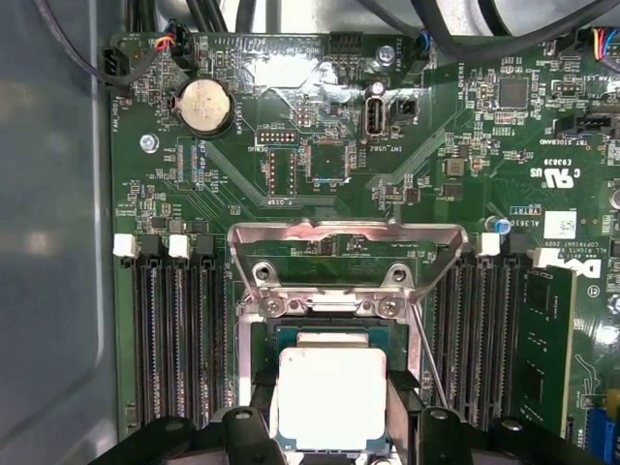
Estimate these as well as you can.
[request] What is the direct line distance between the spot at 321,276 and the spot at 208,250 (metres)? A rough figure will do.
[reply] 0.05
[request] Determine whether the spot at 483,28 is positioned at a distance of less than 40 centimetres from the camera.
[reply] Yes
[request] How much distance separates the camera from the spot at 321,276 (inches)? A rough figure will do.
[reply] 6
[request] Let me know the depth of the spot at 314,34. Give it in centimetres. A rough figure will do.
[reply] 15
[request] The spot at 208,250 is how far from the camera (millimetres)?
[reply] 143
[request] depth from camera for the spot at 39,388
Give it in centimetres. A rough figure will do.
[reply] 12
